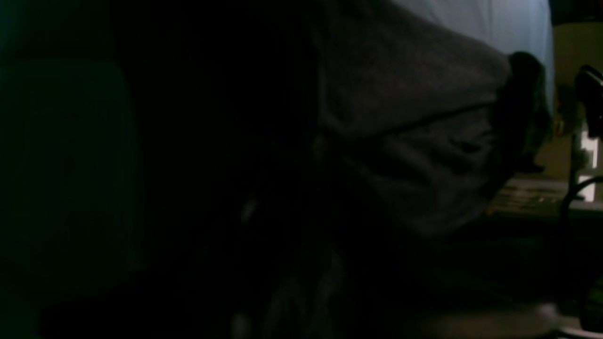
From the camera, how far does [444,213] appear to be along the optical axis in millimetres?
252

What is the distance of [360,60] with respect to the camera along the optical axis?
0.150 meters

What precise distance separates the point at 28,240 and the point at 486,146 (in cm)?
39.9

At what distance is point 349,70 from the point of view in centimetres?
14.5

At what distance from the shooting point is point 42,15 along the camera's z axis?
0.068 m

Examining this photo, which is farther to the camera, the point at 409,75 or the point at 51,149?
the point at 409,75

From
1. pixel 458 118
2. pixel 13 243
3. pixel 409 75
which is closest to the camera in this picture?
pixel 13 243

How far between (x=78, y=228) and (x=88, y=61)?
5.0 centimetres

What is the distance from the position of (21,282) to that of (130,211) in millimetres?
31

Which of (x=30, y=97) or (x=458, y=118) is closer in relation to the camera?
(x=30, y=97)

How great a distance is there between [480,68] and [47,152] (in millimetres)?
351

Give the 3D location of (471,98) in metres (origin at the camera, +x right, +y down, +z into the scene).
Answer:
(0.174, -0.078, 0.269)

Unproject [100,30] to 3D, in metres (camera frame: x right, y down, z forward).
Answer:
(-0.063, -0.043, 0.077)

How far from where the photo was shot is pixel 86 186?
0.077 m

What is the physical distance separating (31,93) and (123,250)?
5.2cm

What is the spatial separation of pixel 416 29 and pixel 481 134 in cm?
18.7

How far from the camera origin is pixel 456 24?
10.07 inches

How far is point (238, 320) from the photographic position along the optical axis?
105 mm

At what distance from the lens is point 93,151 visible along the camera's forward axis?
3.07 inches

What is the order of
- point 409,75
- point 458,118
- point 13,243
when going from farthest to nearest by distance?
point 458,118
point 409,75
point 13,243

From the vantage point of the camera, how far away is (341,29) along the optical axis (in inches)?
5.46

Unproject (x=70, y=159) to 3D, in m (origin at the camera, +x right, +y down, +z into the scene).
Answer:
(-0.070, -0.004, 0.074)
